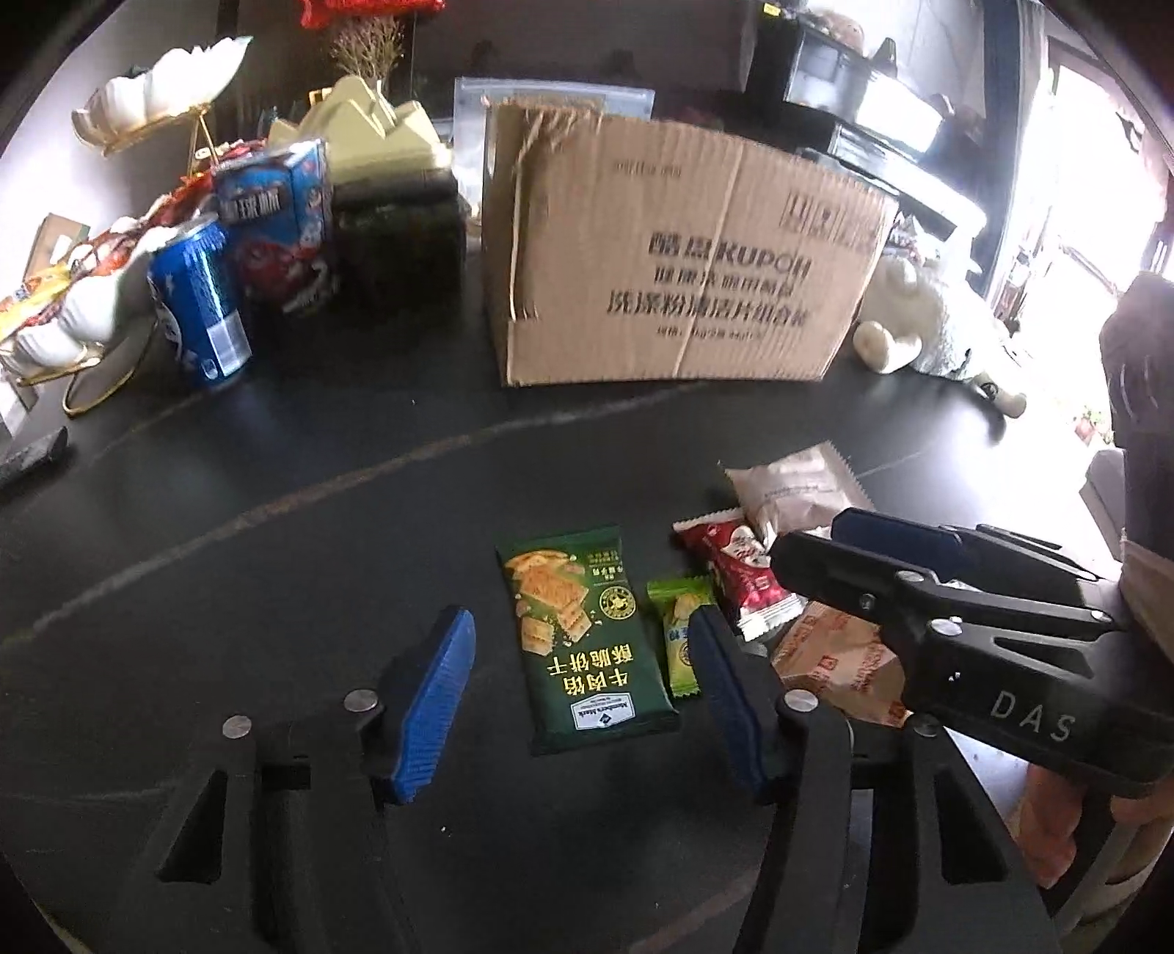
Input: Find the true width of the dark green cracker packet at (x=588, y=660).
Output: Approximately 4.4 cm
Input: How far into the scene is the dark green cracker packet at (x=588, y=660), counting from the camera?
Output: Approximately 15.1 cm
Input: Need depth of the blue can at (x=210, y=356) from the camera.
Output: Approximately 20.3 cm
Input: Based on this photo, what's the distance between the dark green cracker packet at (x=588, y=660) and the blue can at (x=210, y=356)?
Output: Approximately 28.5 cm
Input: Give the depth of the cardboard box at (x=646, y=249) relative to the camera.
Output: Approximately 19.0 cm
